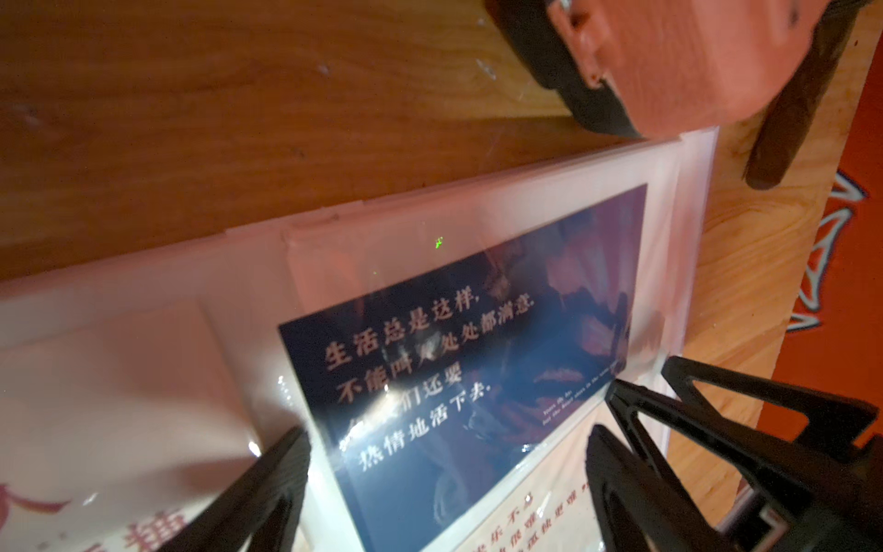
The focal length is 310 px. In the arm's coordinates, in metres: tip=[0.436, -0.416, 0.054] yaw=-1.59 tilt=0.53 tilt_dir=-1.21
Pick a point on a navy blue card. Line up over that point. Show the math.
Navy blue card: pixel (443, 370)
Where the gripper would land: (422, 405)
Error right in the image ≈ 0.009 m
Error up in the image ≈ 0.010 m
Image right, in the arm's axes = (cos(yaw), sin(yaw)) = (cos(-1.59), sin(-1.59)) = (-0.019, -1.000)
Image up, in the arm's axes = (-sin(yaw), cos(yaw)) = (1.000, -0.019)
Move = error right × image right + error up × image up = 0.009 × (-0.019, -1.000) + 0.010 × (1.000, -0.019) = (0.010, -0.009) m
Goal = tip + move = (0.436, -0.416) + (0.010, -0.009) = (0.446, -0.425) m
Length of the move = √(0.010² + (-0.009)²) = 0.013 m
Lined up to begin with (within 0.02 m)? 0.013 < 0.02, so yes
